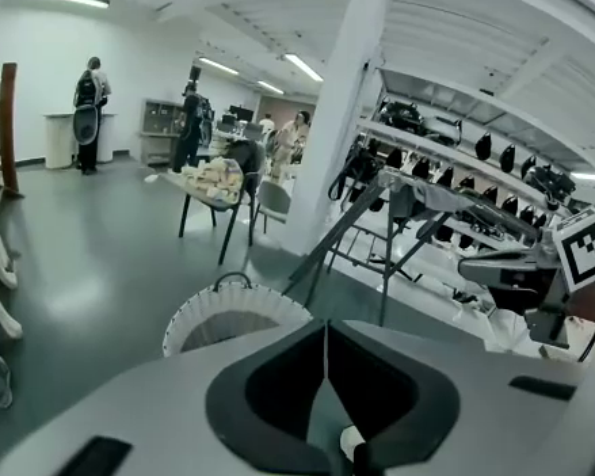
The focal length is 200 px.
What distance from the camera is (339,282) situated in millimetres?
1552

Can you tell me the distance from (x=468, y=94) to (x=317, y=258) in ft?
4.470

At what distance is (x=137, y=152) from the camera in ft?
10.320

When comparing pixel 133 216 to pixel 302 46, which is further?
pixel 302 46

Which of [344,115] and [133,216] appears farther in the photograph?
[133,216]

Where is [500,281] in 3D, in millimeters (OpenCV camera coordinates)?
(243, 60, 178)

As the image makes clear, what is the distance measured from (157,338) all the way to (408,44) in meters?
3.716

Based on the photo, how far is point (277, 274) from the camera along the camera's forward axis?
4.790 ft

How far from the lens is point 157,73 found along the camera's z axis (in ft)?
8.694

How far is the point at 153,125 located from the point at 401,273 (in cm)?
470.3

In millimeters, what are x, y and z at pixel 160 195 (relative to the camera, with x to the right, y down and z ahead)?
(-1547, -439, 2081)

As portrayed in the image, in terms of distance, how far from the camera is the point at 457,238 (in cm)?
157.5

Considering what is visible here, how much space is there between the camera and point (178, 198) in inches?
84.51

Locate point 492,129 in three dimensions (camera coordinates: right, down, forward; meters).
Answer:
(1.673, -0.912, 1.149)

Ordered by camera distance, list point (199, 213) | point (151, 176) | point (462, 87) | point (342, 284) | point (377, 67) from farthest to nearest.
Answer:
point (151, 176)
point (199, 213)
point (342, 284)
point (377, 67)
point (462, 87)

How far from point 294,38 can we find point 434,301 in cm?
440.4

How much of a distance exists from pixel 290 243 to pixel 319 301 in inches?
22.66

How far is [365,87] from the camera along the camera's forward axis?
112.6 centimetres

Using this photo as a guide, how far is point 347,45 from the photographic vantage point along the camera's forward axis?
3.209 ft

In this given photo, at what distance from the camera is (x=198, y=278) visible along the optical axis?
124.5 cm

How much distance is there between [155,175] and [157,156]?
1.387 metres

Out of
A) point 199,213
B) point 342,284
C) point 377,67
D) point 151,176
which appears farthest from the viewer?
point 151,176
